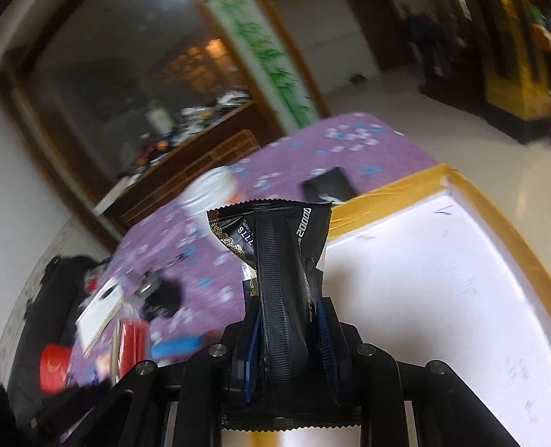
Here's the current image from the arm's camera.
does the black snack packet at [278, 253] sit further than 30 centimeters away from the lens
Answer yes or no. no
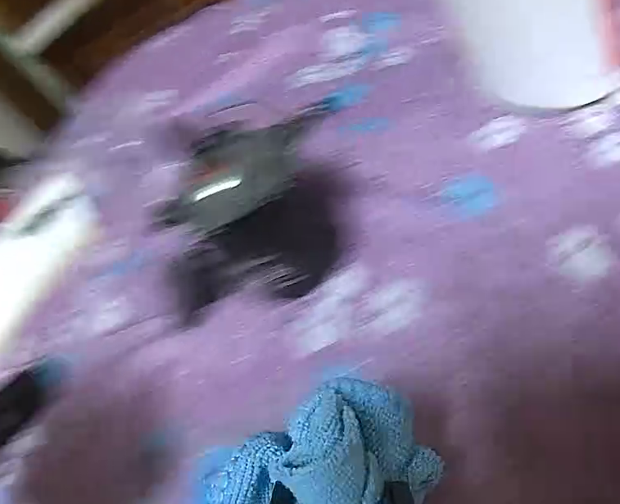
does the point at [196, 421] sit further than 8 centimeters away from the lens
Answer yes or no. yes
